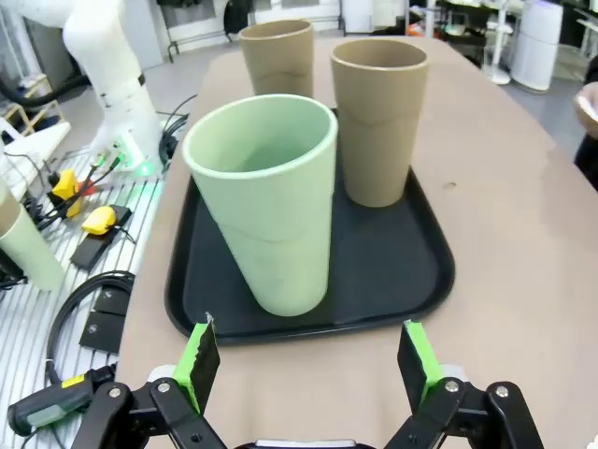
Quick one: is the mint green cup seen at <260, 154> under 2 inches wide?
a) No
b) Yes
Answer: a
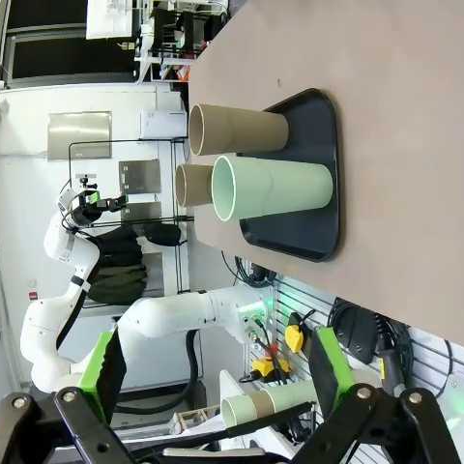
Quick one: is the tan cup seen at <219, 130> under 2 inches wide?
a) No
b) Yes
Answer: a
